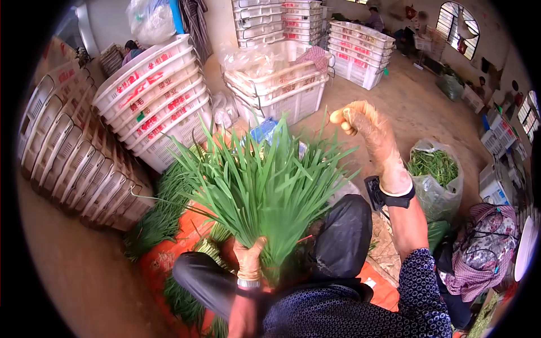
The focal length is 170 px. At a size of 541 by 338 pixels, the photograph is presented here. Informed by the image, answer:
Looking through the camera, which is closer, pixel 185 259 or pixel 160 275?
pixel 185 259

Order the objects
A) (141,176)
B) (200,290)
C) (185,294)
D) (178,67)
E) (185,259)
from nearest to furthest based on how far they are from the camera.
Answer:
(200,290), (185,259), (185,294), (178,67), (141,176)

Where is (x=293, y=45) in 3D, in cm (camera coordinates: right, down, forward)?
(9.5, -102.8, 116.8)

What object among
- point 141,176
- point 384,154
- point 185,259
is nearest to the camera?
point 384,154

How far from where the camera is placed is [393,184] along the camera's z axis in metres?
0.242

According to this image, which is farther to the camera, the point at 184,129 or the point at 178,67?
the point at 184,129

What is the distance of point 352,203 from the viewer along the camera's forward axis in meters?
0.517

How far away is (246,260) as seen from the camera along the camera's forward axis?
0.383 metres

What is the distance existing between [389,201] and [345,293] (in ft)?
1.154

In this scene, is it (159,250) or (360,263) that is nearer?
(360,263)

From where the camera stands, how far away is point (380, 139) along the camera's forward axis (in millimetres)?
214

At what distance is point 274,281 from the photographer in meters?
0.510

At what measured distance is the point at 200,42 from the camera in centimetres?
84.4

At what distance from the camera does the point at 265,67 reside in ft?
2.531

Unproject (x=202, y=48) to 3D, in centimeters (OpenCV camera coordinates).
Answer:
(-54.0, -82.8, 88.0)

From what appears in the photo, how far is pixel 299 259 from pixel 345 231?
1.429 feet

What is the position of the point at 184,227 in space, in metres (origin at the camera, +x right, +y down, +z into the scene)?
(-0.580, 0.346, 0.878)

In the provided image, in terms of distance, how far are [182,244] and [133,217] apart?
0.368 meters

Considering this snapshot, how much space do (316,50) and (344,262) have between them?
1237 millimetres

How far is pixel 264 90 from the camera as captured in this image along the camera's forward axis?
34.02 inches

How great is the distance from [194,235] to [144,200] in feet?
1.275

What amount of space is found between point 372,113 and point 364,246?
1.409 feet

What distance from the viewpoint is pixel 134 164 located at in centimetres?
76.8
